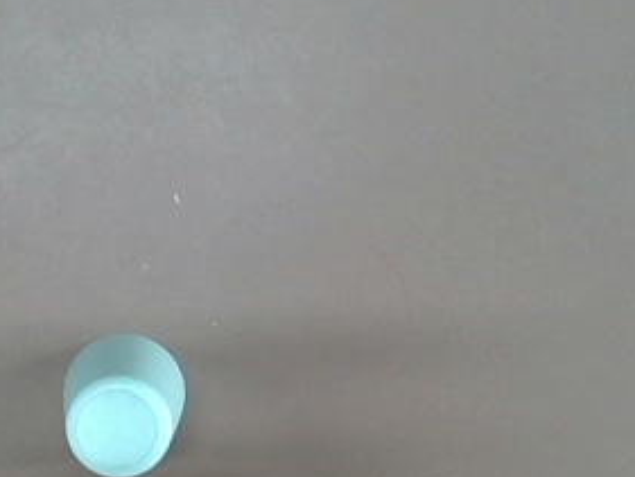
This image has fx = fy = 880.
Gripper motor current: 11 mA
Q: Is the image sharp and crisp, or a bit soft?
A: It looks a bit soft and grainy, with little fine detail.
Q: What's the distance to the spot at pixel (x=389, y=80) from the camera position?
A: 54.3 cm
Q: Which is the closer of the two, the spot at pixel (x=267, y=401) or the mint cup located at (x=118, y=408)?
A: the mint cup located at (x=118, y=408)
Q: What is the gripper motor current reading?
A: 11 mA
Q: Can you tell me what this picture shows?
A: A pale mint-coloured cup, apparently upside down, sits near the lower left of a plain greyish-brown surface with a few tiny light specks on it.
